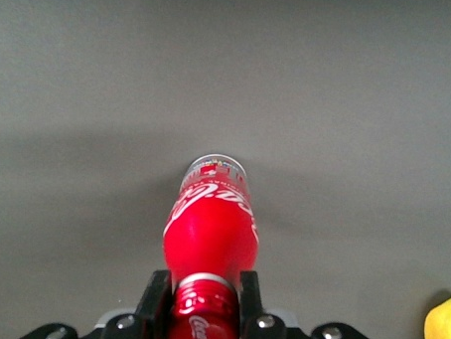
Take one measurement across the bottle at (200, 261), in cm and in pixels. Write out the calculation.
Physical span: about 4.2 cm
Edge pixels: (166, 261), (254, 261)
Span in pixels = 254 - 166 = 88 px
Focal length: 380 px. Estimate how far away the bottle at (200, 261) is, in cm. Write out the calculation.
Distance from the camera = focal length * physical span / span in pixels = 380 * 4.2 / 88 = 18.1 cm
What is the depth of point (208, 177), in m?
0.236
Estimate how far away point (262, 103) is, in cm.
29.6
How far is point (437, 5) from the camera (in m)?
0.284
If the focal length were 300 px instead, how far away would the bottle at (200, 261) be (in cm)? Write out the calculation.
Distance from the camera = focal length * physical span / span in pixels = 300 * 4.2 / 88 = 14.3 cm
